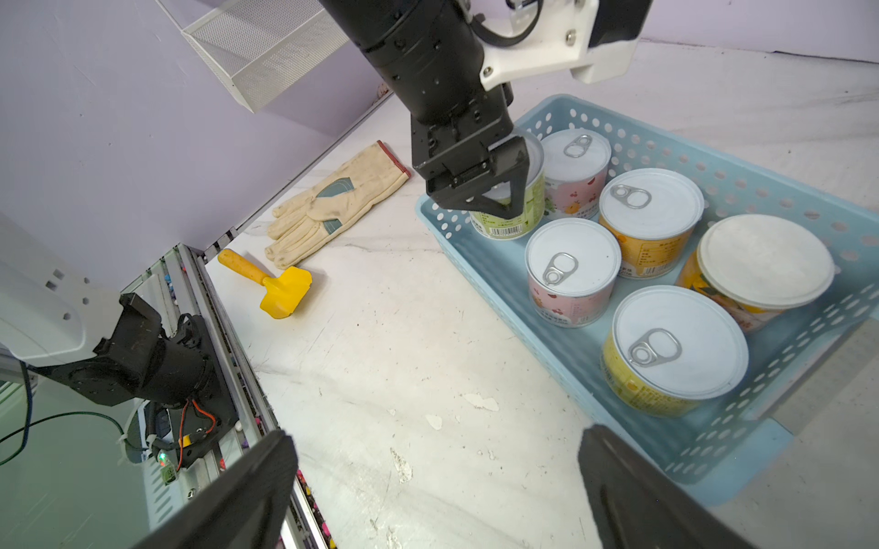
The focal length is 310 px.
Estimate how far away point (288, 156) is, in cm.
64.9
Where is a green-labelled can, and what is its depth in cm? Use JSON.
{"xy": [534, 209], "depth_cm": 28.1}
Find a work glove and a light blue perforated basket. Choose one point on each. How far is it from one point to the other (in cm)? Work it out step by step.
Work glove: pixel (333, 209), depth ≈ 47.4 cm
Light blue perforated basket: pixel (713, 456), depth ≈ 17.0 cm
Gap across the image ≈ 36.0 cm
Depth gap = 47.4 - 17.0 = 30.4 cm
Straight-line distance = √(gap across the image² + depth gap²) = √(36.0² + 30.4²) = 47.1 cm
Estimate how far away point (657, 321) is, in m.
0.219
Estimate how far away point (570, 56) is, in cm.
17.5
